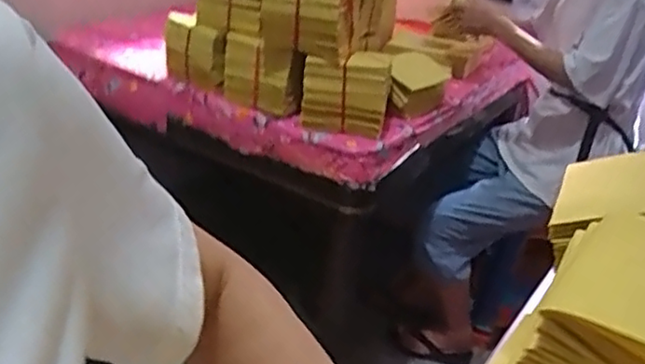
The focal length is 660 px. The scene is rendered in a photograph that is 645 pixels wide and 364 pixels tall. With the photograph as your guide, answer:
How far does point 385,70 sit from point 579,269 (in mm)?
758

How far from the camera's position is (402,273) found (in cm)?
186.7

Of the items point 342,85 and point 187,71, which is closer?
point 342,85

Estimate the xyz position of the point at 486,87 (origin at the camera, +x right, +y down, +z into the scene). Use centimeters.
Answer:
(45.4, -26.2, 183.6)

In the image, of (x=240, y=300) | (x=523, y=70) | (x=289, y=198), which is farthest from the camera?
(x=523, y=70)

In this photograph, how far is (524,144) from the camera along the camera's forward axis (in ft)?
5.86

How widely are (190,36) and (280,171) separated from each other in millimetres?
367

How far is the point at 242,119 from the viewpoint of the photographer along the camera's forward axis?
1405 mm

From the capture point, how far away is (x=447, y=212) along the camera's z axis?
1.78 m

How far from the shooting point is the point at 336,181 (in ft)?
4.36

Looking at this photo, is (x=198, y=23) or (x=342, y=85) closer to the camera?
(x=342, y=85)

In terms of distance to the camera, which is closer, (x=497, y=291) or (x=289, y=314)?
(x=289, y=314)

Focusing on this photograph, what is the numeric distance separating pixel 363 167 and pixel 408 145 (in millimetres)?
223

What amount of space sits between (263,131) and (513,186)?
0.72 m

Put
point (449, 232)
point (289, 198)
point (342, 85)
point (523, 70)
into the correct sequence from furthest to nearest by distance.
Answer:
point (523, 70), point (449, 232), point (289, 198), point (342, 85)

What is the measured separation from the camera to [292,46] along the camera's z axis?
1.34m

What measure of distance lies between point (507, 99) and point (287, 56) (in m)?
0.93

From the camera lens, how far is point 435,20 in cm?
212.8

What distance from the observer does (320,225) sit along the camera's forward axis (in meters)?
1.43

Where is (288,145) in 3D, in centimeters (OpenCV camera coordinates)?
(-7.0, -7.6, 136.6)

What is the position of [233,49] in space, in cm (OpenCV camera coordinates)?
(-19.1, -28.5, 141.9)

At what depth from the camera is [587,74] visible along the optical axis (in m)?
1.54

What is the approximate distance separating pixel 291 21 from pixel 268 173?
34.1 cm
